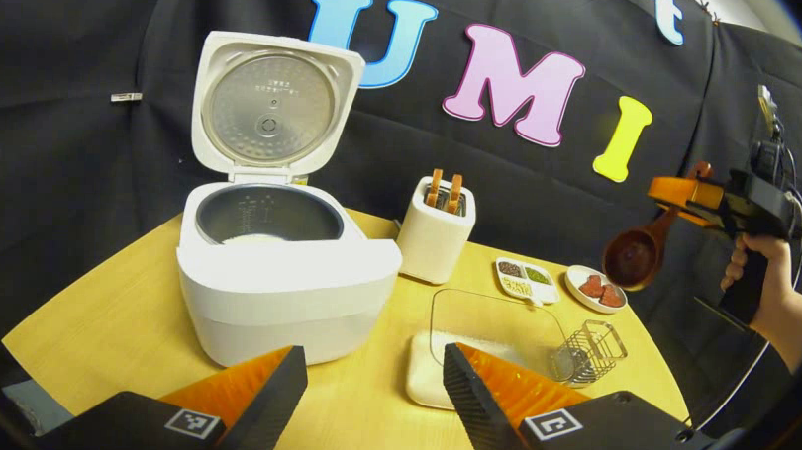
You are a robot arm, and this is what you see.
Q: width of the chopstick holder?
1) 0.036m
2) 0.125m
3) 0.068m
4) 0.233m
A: 2) 0.125m
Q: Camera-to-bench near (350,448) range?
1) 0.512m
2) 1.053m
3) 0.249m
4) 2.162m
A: 3) 0.249m
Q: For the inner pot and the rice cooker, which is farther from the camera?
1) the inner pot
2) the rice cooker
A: 1) the inner pot
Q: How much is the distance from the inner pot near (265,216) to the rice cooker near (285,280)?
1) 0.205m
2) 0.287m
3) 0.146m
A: 2) 0.287m
